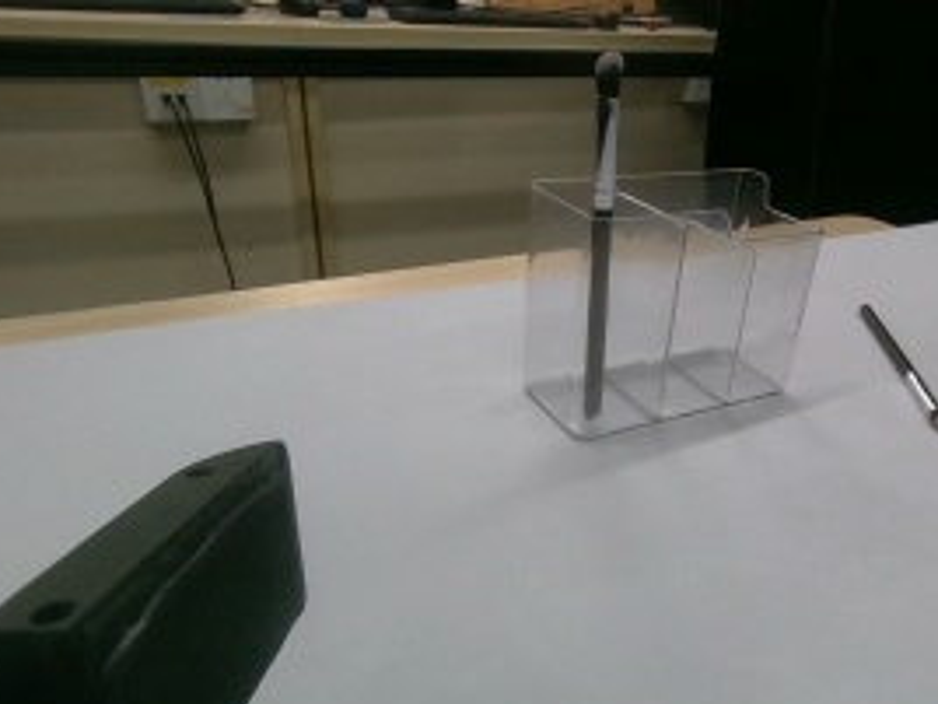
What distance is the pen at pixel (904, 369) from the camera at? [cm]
42.0
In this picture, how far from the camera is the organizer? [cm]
32.1
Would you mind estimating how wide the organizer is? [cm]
13.1
